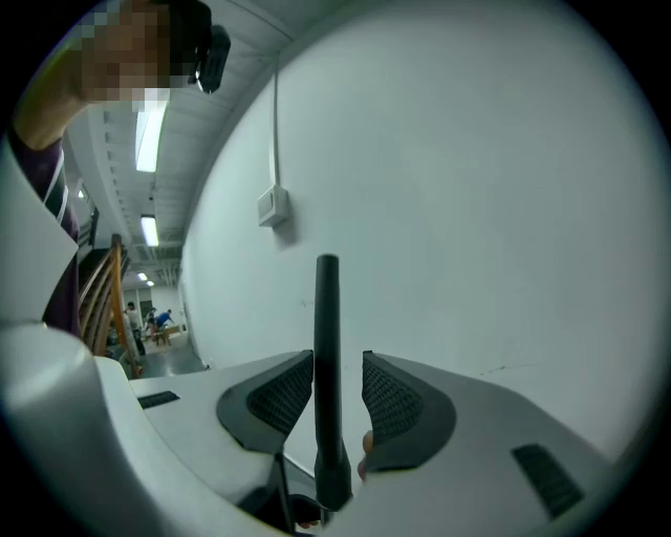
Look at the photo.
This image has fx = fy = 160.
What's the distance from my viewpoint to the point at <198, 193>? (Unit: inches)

Around 51.2 inches.

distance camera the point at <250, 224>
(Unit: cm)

I'd say 53.3 centimeters.

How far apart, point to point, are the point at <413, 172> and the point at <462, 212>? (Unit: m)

They're about 0.101 meters apart.

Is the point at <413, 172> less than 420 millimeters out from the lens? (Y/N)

Y.

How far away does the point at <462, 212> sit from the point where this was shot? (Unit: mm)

Maybe 186 millimeters.

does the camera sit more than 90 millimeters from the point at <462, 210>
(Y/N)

Y.

